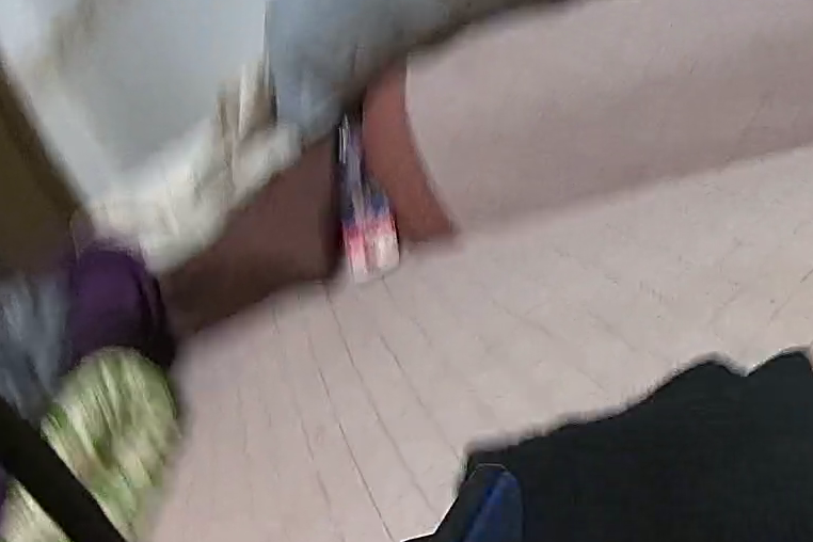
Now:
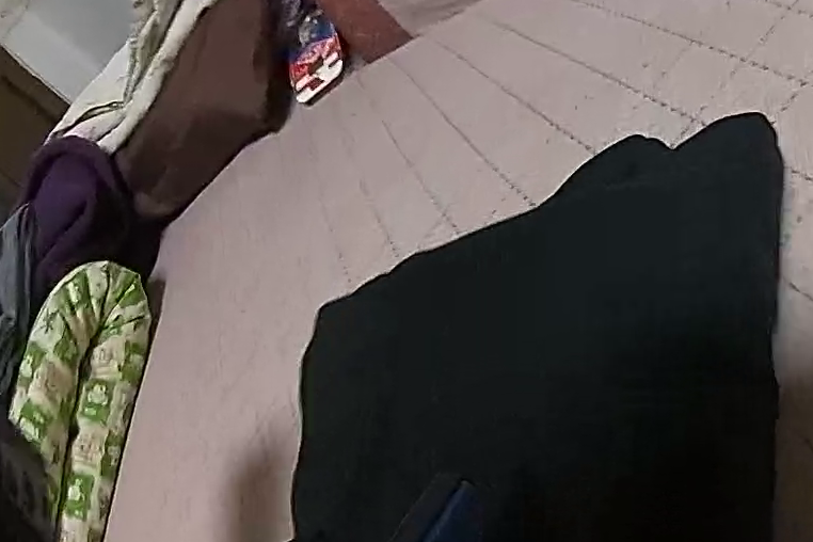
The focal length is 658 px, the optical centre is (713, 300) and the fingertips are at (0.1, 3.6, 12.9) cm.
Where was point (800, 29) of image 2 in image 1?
out of view
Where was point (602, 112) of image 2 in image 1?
[670, 334]
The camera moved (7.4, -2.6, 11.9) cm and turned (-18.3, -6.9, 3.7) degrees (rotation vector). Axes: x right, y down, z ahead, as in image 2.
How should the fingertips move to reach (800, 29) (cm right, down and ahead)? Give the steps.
Same point in image 1: out of view, so can't triangulate
Depth ≈ 25.9 cm
Right of the camera ≈ 3.7 cm
Down from the camera ≈ -11.4 cm
Offset = (right, down, depth) - fingertips = (3.7, -11.4, 25.9) - (0.1, 3.6, 12.9) = (3.6, -15.0, 13.0) cm
Would the fingertips close on that exact spot? no
